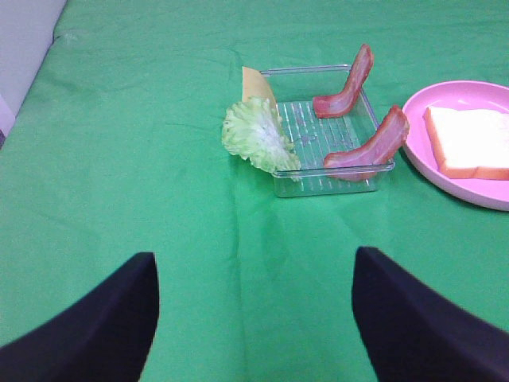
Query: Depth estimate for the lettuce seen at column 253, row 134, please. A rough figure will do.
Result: 44 centimetres
